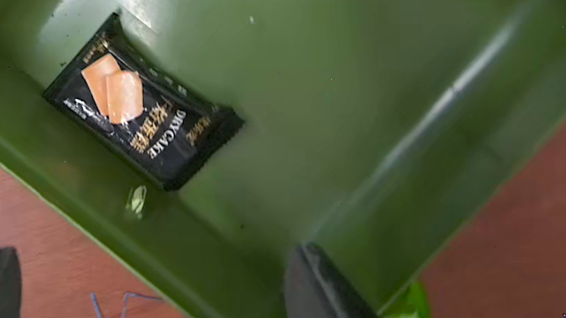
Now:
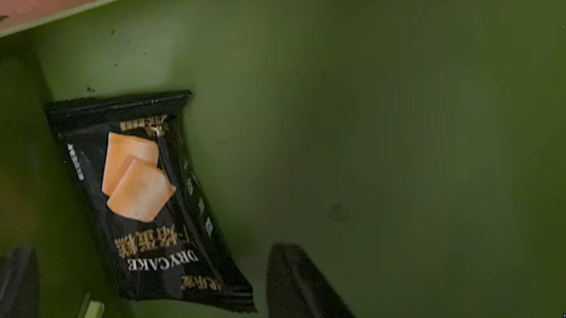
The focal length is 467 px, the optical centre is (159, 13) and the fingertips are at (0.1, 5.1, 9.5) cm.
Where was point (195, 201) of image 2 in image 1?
[162, 79]
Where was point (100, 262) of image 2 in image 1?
[136, 173]
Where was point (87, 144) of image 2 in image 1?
[74, 91]
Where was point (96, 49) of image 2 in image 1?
[47, 35]
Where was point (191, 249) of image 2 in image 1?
[178, 109]
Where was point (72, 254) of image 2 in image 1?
[111, 176]
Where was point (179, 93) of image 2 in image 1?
[110, 19]
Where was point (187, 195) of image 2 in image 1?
[154, 78]
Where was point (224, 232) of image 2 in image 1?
[196, 88]
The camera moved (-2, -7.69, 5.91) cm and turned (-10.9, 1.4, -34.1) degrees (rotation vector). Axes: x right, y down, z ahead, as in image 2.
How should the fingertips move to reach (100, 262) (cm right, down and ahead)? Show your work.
In image 1: (136, 173)
Lens distortion: small
Corrected for the turn = (136, 173) rotated by (10.9, -1.4, 34.1) degrees = (69, 42)
Parallax in y = 42 - 262 = -220 px
Pixels from centre = 42 - 13 = 29 px
Depth = (focal length · move down - pixels from centre · move ahead) / parallax = (467 · (-7.69) - 29 · 5.91) / (-220) = (-3591.23 - 171.39) / (-220) = -3762.62 / (-220) = 17.1 cm
Right of the camera ≈ -2.1 cm
Down from the camera ≈ 8.5 cm
Offset = (right, down, depth) - fingertips = (-2.1, 8.5, 17.1) - (0.1, 5.1, 9.5) = (-2.2, 3.4, 7.6) cm
Is that point where the fingertips would close? no
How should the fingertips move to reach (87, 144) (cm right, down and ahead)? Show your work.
In image 1: (74, 91)
Lens distortion: small
Corrected for the turn = (74, 91) rotated by (10.9, -1.4, 34.1) degrees = (60, -58)
Parallax in y = -58 - 144 = -202 px
Pixels from centre = -58 - 13 = -71 px
Depth = (focal length · move down - pixels from centre · move ahead) / parallax = (467 · (-7.69) - (-71) · 5.91) / (-202) = (-3591.23 - (-419.61)) / (-202) = -3171.62 / (-202) = 15.7 cm
Right of the camera ≈ -2.4 cm
Down from the camera ≈ 4.1 cm
Offset = (right, down, depth) - fingertips = (-2.4, 4.1, 15.7) - (0.1, 5.1, 9.5) = (-2.5, -1.0, 6.2) cm
Is that point where the fingertips would close? no
